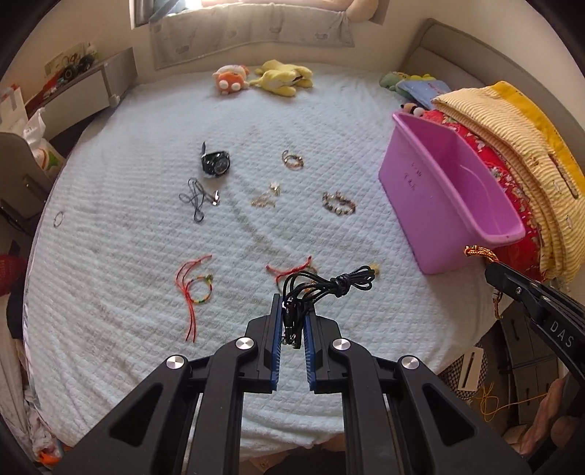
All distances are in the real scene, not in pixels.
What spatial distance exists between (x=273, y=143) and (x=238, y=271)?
1.225 ft

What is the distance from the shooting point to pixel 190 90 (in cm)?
71.7

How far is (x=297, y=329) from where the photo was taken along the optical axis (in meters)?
0.11

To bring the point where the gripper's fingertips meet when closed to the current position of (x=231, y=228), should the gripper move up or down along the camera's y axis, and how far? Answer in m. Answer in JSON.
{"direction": "up", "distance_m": 0.064}

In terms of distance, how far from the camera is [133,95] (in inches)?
27.68

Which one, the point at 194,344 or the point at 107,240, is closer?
the point at 194,344

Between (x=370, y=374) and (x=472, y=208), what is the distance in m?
0.59

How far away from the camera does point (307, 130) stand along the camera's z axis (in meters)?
0.61

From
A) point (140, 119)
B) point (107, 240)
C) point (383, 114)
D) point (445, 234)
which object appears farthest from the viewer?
point (383, 114)

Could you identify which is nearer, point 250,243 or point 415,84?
point 250,243

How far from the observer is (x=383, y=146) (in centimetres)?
63.2

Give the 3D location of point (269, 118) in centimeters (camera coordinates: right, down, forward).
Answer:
(-7.3, -39.5, 62.4)

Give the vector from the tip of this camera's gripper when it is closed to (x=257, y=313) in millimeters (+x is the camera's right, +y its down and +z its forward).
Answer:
(-57, 75, 211)

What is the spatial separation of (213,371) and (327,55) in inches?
60.85

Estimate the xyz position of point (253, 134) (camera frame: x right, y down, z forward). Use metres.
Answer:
(-0.112, -0.309, 0.571)

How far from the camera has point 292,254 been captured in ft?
1.31

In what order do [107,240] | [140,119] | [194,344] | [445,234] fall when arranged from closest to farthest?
[194,344] → [445,234] → [107,240] → [140,119]

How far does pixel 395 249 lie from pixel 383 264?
0.05m

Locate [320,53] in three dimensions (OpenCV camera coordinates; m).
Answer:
(0.164, -1.153, 0.984)

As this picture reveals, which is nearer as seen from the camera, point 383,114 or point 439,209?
point 439,209

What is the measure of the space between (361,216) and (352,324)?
9.18 inches

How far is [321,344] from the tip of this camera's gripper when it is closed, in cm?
4.8

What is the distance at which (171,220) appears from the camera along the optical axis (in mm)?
406

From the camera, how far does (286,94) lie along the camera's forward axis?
720mm

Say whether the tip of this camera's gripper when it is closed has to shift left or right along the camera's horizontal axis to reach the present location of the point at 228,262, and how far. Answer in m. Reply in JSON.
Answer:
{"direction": "left", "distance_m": 0.111}

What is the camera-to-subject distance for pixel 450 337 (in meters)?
0.34

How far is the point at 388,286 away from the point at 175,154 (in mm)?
600
